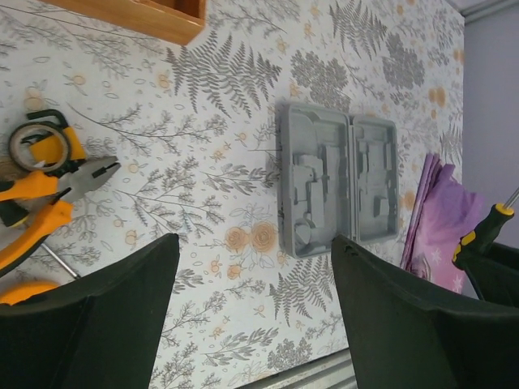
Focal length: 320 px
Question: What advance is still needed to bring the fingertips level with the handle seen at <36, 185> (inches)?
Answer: 3.0 inches forward.

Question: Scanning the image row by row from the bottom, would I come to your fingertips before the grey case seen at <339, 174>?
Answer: Yes.

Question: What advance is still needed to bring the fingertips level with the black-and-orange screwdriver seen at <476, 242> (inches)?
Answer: 3.2 inches forward.

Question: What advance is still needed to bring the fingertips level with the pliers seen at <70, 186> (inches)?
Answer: 3.6 inches forward.

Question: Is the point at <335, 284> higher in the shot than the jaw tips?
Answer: No.

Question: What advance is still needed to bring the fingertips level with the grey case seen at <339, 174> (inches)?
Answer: 9.8 inches forward.

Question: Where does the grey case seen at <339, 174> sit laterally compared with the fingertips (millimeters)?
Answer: 122 millimeters right or so.

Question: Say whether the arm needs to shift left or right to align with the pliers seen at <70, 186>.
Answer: Should be left.

